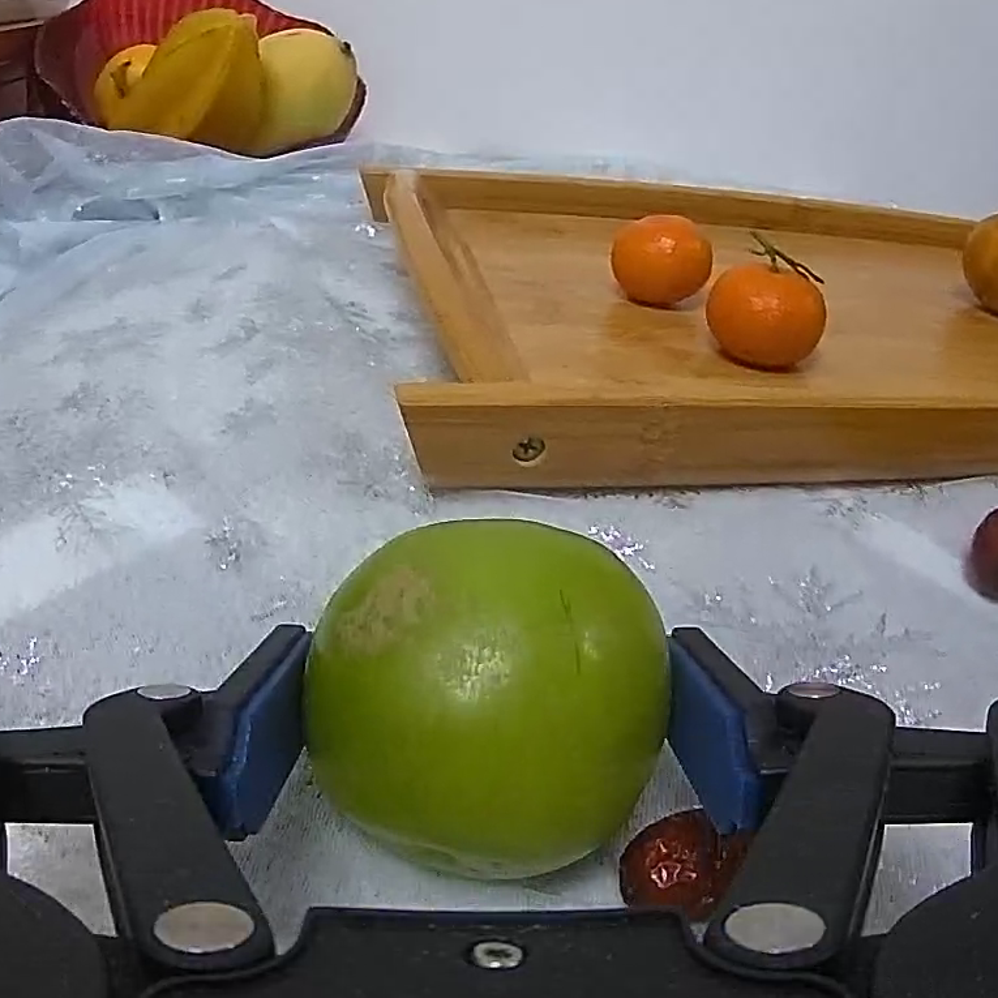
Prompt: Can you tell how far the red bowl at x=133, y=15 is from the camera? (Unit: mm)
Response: 629

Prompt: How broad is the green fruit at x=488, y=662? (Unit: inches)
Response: 2.0

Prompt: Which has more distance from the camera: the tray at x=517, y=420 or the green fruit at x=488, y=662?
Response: tray

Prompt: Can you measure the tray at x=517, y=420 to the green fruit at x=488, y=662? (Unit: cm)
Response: 11.6

